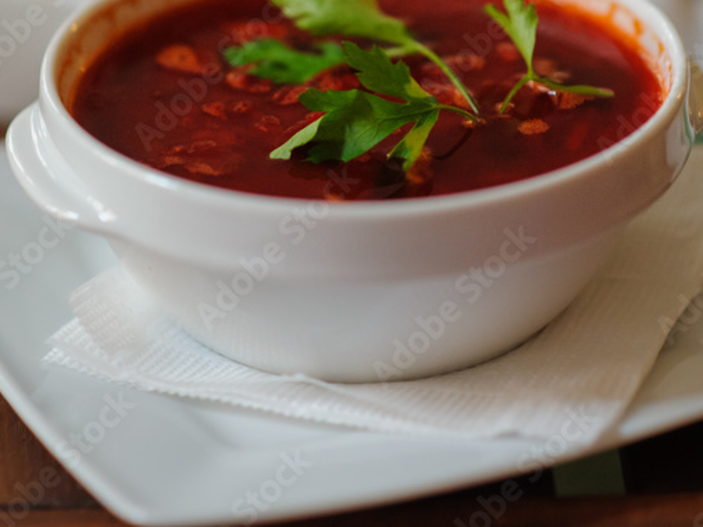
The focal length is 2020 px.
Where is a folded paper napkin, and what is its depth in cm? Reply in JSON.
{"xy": [478, 395], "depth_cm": 36.7}
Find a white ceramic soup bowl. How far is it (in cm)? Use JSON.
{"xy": [357, 248], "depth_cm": 34.5}
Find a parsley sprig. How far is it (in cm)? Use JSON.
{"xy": [374, 70], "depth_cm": 37.5}
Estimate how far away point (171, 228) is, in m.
0.355
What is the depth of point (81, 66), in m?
0.402
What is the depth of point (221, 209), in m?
0.348
